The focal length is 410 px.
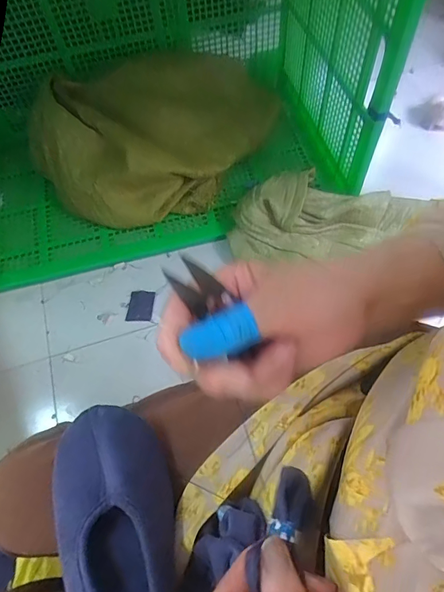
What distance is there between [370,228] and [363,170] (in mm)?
144

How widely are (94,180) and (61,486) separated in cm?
82.7

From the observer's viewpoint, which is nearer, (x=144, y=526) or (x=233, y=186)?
(x=144, y=526)

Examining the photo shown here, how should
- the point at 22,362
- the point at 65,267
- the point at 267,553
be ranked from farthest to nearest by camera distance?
the point at 65,267, the point at 22,362, the point at 267,553

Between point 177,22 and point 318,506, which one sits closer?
point 318,506

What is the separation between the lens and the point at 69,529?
1.061 ft

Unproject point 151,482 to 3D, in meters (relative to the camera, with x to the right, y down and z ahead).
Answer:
(-0.059, 0.154, 0.339)

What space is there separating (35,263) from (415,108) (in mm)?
1190

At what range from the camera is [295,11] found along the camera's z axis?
3.562ft

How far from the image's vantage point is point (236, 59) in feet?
4.036

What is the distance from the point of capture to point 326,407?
33.2 cm

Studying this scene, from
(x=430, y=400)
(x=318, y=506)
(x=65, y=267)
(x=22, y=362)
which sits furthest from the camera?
(x=65, y=267)

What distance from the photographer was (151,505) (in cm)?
32.7

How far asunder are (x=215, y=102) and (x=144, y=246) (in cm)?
44.4

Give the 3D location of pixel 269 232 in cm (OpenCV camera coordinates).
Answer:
(11.6, -15.4, 99.7)

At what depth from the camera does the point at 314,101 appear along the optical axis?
3.760 ft

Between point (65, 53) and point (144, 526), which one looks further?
point (65, 53)

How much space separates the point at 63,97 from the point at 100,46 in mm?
189

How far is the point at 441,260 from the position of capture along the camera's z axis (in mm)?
266

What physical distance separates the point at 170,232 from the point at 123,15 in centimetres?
55.6

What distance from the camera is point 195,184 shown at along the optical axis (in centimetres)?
104.4

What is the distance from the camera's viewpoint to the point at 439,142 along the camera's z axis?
1.169 metres

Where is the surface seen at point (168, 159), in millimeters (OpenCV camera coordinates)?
(-130, -331, 997)
